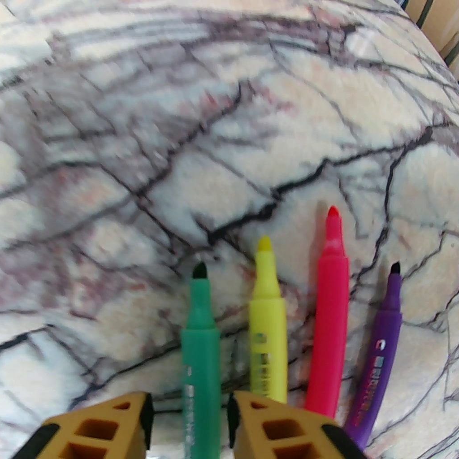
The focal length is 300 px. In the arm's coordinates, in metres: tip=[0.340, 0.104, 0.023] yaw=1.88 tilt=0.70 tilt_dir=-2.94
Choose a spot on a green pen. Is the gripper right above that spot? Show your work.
Green pen: pixel (200, 340)
Going straight down, the gripper lands at: (195, 372)
Error right in the picture ≈ 0.002 m
Error up in the picture ≈ 0.013 m
Picture right, in the arm's axes = (cos(yaw), sin(yaw)) = (cos(1.88), sin(1.88)) = (-0.304, 0.953)
Picture up, in the arm's axes = (-sin(yaw), cos(yaw)) = (-0.953, -0.304)
Move = error right × picture right + error up × picture up = 0.002 × (-0.304, 0.953) + 0.013 × (-0.953, -0.304) = (-0.013, -0.002) m
New position = tip + move = (0.340, 0.104) + (-0.013, -0.002) = (0.327, 0.102) m
Distance to move = √((-0.013)² + (-0.002)²) = 0.013 m
Lined up (within 0.02 m)? 0.013 < 0.02, so yes
